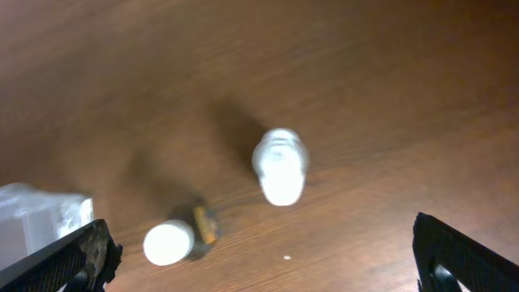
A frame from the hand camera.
fingers to the white bottle seen at 281,188 forward along the tool axis: 11.2 centimetres
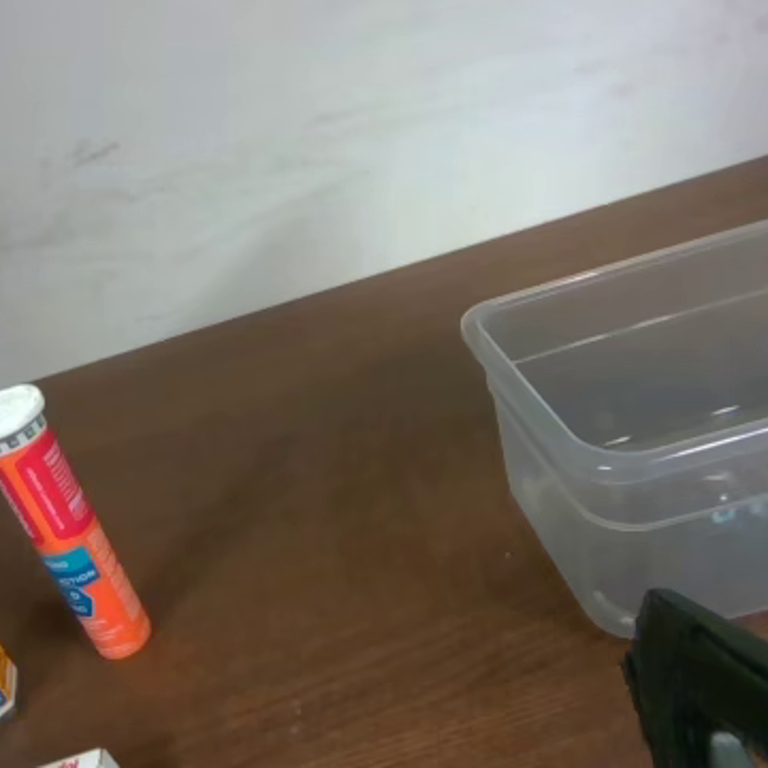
fingers to the white cap seen at 5,408 forward along the tool axis: 16.2 centimetres
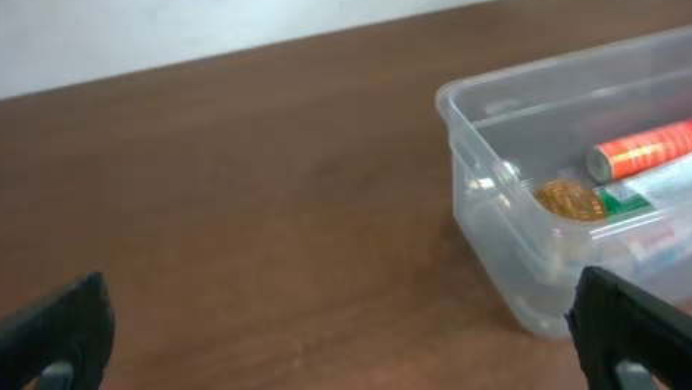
fingers to the container seen at 529,112 forward along the tool axis: 23.3 centimetres
